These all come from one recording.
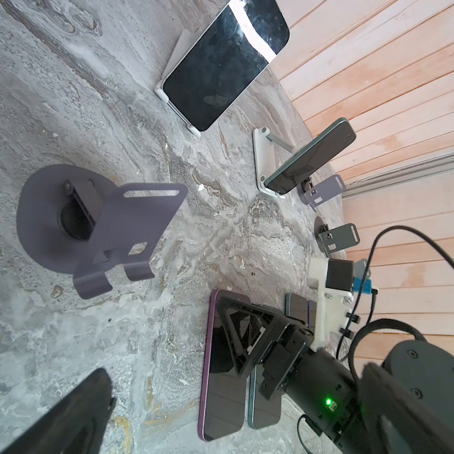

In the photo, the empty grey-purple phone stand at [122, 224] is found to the left of the gripper.
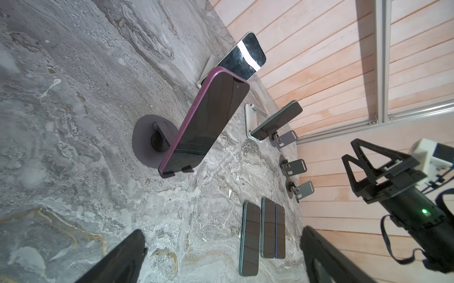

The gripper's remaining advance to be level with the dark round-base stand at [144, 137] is 16 cm.
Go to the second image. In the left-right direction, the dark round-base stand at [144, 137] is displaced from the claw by 12 cm to the left.
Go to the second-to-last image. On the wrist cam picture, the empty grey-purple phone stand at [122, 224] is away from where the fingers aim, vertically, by 2 cm up.
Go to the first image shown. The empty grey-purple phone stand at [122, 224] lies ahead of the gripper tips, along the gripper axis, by 8 cm.
